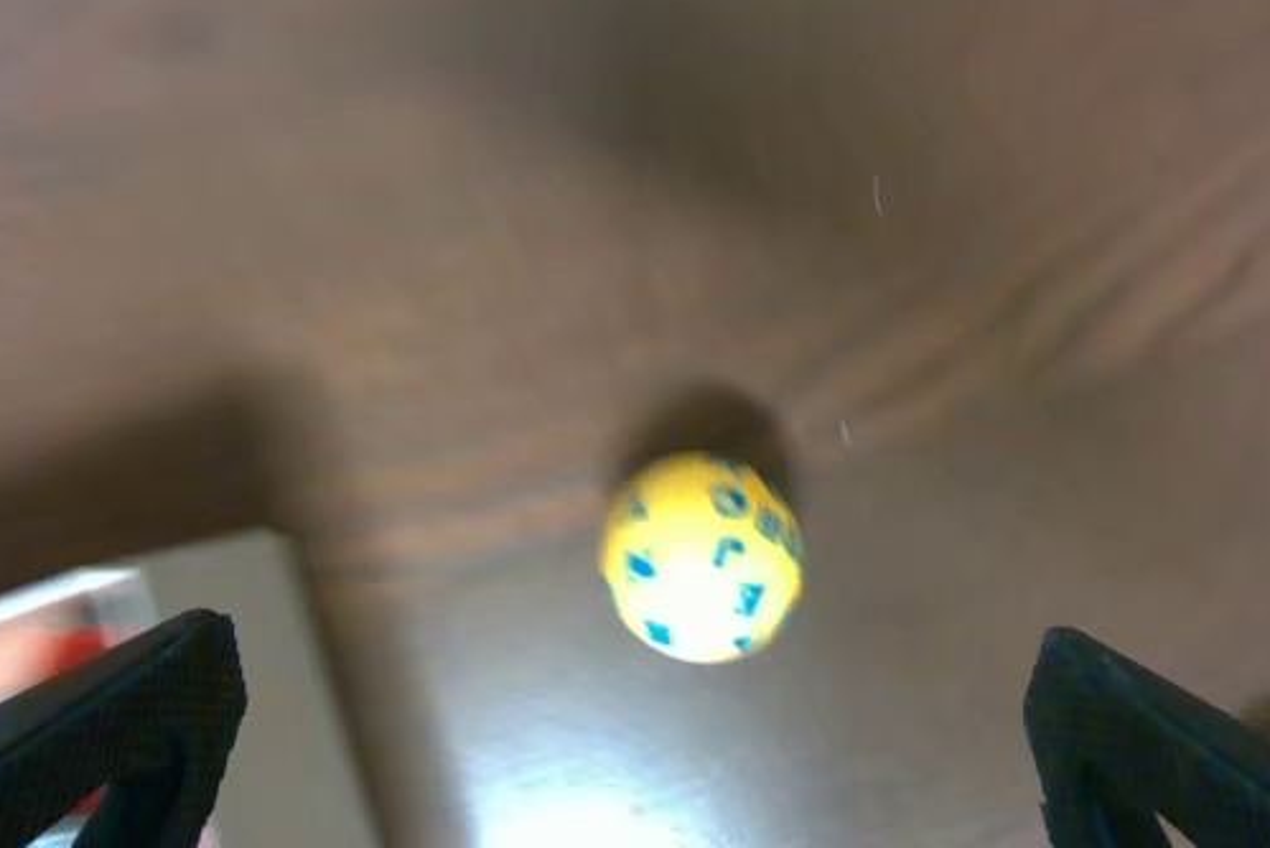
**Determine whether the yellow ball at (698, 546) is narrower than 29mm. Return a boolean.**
False

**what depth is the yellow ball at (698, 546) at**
The yellow ball at (698, 546) sits 24.8cm from the camera.

